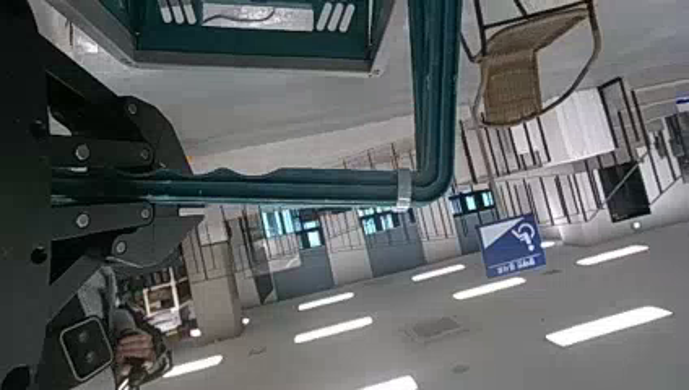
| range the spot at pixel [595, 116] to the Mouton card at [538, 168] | not in the image |
